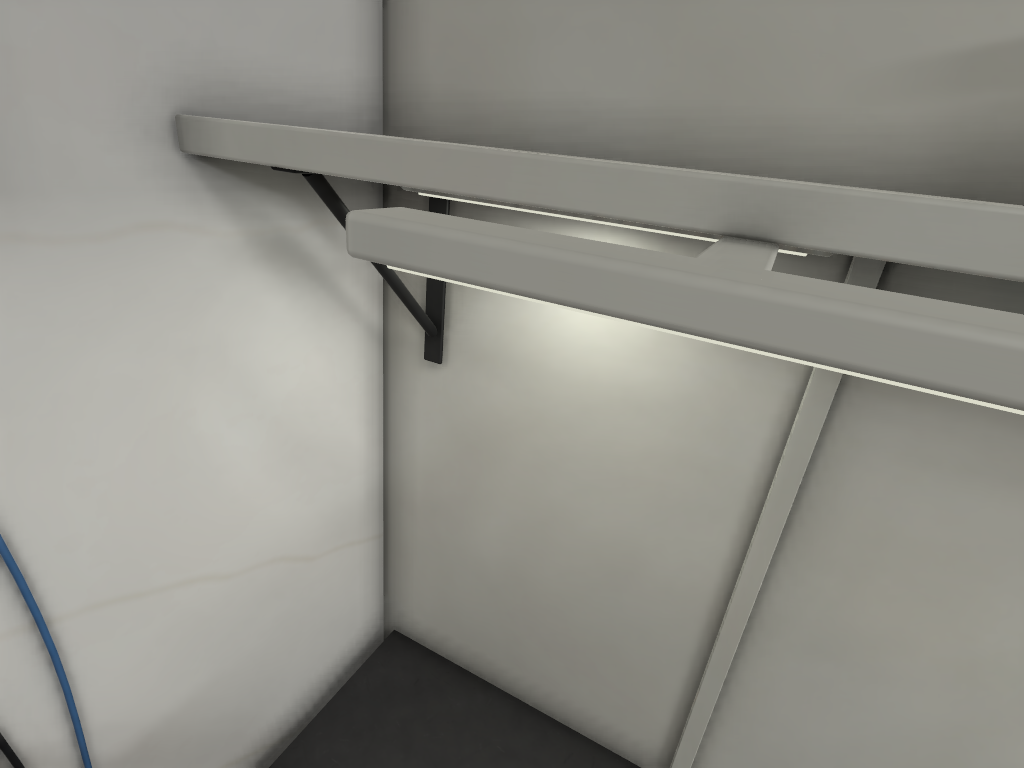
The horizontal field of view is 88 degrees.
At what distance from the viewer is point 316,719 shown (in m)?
0.560

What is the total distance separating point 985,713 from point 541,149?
1.682 ft

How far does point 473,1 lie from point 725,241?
31.5 cm

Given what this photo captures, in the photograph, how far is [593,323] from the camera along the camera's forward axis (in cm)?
41.4

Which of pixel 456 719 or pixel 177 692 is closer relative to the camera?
pixel 177 692

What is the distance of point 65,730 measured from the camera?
0.338 meters

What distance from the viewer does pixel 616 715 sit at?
1.773 ft

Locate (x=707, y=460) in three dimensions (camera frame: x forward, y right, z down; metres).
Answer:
(0.407, 0.151, 0.059)

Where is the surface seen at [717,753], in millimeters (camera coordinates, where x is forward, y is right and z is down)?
(496, 193, 347)

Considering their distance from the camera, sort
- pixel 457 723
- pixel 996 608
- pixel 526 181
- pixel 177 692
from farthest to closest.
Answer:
pixel 457 723 > pixel 177 692 > pixel 996 608 > pixel 526 181

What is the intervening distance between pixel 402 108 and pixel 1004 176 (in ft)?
1.305

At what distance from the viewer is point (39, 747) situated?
12.82 inches

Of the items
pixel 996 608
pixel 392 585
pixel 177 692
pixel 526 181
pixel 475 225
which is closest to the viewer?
pixel 475 225

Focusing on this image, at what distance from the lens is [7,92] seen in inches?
9.23

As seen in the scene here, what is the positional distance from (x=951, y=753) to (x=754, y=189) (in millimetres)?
472

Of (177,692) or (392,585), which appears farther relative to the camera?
(392,585)

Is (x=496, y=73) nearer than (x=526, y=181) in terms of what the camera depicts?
No

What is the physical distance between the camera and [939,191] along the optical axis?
0.294 metres

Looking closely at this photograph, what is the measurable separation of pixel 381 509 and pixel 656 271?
53.7cm

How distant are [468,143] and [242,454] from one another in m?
0.297

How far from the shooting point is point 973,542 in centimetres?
34.2

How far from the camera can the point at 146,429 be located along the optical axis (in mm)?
332

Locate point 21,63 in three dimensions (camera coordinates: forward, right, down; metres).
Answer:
(0.236, -0.219, -0.143)
